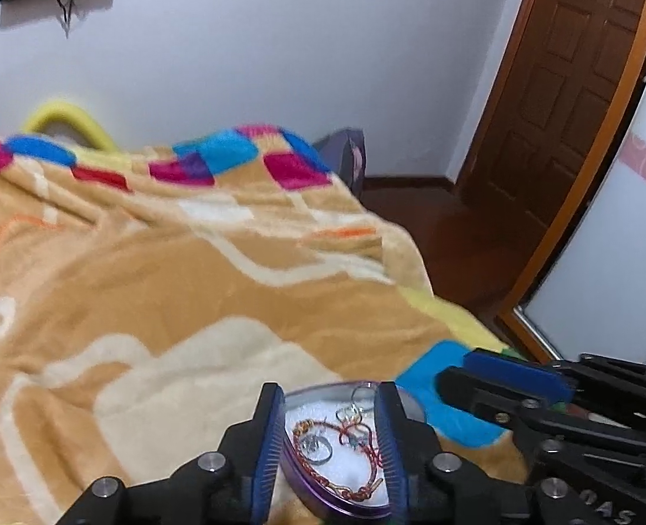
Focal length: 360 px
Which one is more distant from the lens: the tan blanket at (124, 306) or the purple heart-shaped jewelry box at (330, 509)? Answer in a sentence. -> In this photo, of the tan blanket at (124, 306) and the purple heart-shaped jewelry box at (330, 509), the more distant one is the tan blanket.
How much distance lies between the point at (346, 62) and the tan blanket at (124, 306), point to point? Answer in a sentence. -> The actual distance between the point at (346, 62) and the tan blanket at (124, 306) is close to 147.6 centimetres.
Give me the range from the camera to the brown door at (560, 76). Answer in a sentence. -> The camera sees the brown door at (560, 76) at a depth of 135.0 centimetres.
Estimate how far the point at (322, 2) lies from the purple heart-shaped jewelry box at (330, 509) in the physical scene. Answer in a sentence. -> The estimated distance from the point at (322, 2) to the purple heart-shaped jewelry box at (330, 509) is 153.5 centimetres.
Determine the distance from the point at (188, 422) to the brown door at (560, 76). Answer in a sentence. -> The distance from the point at (188, 422) to the brown door at (560, 76) is 200.9 centimetres.
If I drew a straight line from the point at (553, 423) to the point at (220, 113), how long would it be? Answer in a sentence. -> Going straight from the point at (553, 423) to the point at (220, 113) covers 144.4 centimetres.
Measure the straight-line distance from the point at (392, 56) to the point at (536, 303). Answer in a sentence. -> The distance from the point at (392, 56) to the point at (536, 303) is 123.4 centimetres.
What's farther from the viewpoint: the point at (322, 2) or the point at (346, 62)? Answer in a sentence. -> Seen from the camera, of the point at (322, 2) and the point at (346, 62) the further one is the point at (346, 62).
